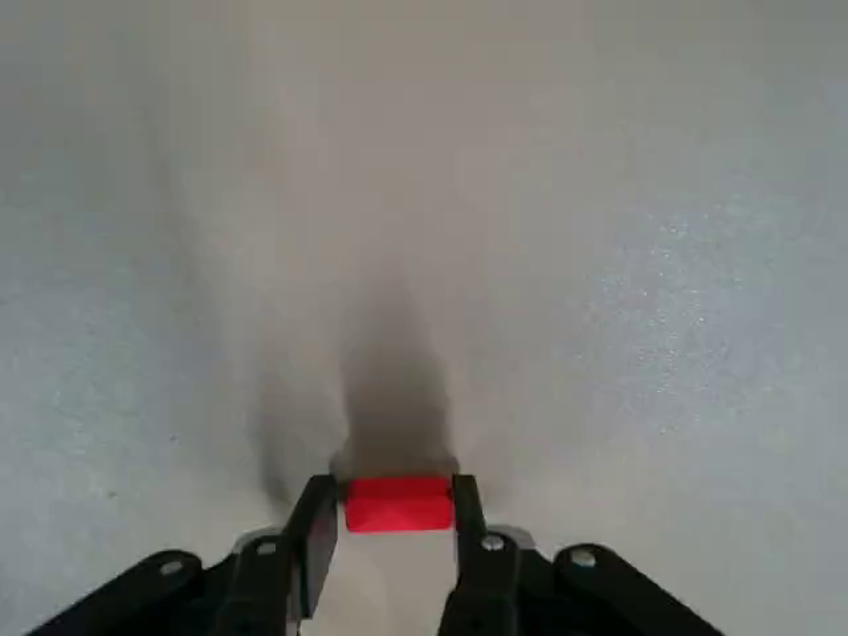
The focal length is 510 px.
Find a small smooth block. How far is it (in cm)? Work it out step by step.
Position in the image: (398, 505)
Opposite edges: (397, 478), (399, 533)
Span in the image = √((399 − 397)² + (533 − 478)²) = 55 px
True span ≈ 1.6 cm
Depth = focal length × true span / span in the image = 510 × 1.6 / 55 = 14.8 cm
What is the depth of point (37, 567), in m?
0.164
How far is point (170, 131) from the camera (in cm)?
13.8
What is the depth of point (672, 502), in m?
0.165
